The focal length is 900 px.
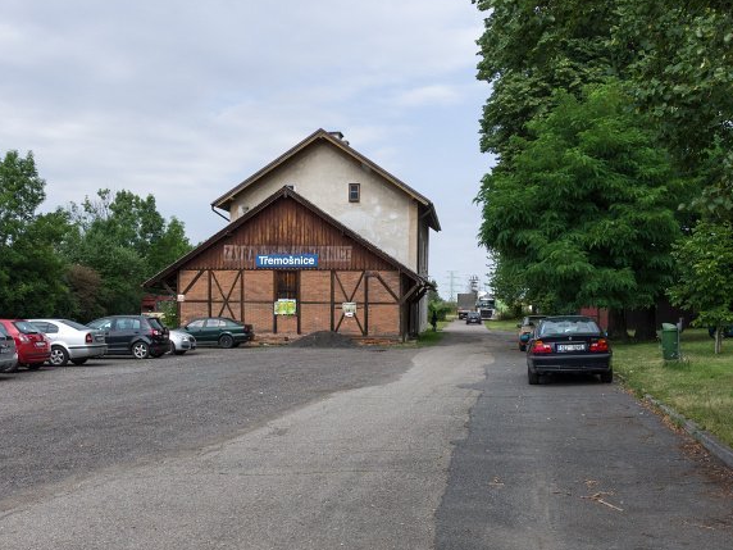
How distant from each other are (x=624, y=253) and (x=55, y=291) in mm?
35574

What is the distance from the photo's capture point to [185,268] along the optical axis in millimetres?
43740

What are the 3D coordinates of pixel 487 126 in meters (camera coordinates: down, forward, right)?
(-6.83, 42.25, 5.57)

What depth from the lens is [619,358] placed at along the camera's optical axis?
2754 centimetres

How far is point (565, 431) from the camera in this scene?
1222 cm

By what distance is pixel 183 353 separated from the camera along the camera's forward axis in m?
34.9

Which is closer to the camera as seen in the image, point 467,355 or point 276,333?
point 467,355

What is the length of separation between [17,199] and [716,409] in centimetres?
5026

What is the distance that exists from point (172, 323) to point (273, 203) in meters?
16.0

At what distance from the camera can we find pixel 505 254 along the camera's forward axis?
37.3 meters

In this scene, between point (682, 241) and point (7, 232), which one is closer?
point (682, 241)

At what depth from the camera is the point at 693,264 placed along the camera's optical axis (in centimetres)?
2728

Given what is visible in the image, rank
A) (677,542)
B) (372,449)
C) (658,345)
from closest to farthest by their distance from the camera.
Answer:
(677,542), (372,449), (658,345)

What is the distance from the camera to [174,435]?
11483 mm

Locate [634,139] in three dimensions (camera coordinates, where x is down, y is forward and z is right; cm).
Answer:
(-514, 3512, 1023)

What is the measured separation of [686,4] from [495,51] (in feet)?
9.29

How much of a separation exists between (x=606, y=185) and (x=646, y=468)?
88.1 ft

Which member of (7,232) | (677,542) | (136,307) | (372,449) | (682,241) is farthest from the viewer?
(136,307)

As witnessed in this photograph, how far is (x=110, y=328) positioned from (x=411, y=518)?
27.3 meters

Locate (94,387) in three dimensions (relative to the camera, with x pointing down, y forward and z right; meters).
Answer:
(2.44, 18.96, -5.88)

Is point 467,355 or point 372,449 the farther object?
point 467,355

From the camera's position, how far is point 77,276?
6564 cm

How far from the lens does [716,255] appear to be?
26566 mm
